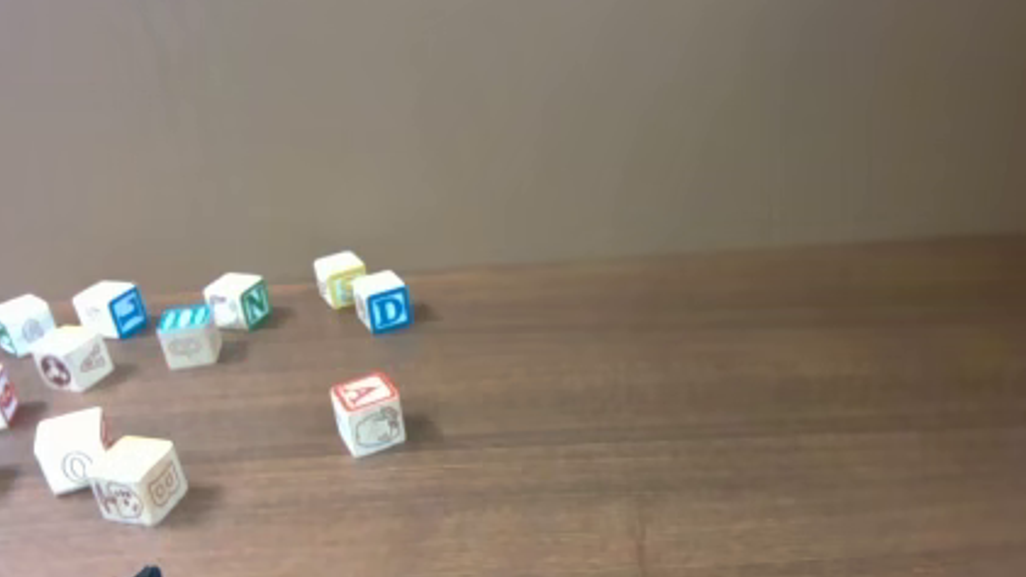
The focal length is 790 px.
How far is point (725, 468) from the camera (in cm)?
40.3
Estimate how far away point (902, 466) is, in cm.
39.8
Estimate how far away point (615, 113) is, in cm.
58.6
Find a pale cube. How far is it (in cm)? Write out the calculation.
Position in the image: (140, 480)
Opposite edges: (134, 521), (143, 439)
Apparent size = sqrt((143 - 134)**2 + (521 - 439)**2) = 82 px
True size ~ 4.0 cm
Depth = focal length * true size / apparent size = 790 * 4.0 / 82 = 38.5 cm
